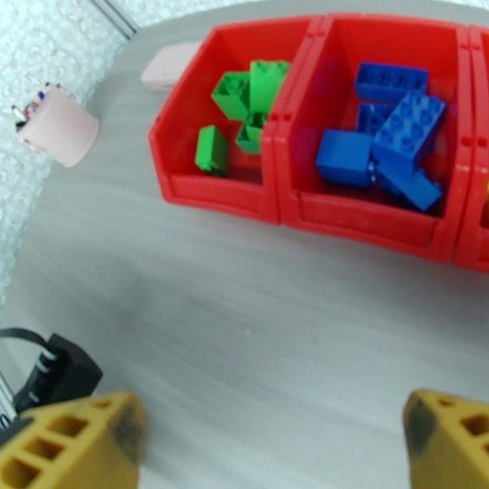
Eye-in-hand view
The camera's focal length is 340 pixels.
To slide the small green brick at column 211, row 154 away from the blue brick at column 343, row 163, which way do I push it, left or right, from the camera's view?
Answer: left
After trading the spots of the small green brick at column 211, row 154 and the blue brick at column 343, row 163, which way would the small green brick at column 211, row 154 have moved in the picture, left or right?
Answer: right
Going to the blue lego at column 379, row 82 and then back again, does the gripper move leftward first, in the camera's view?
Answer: no
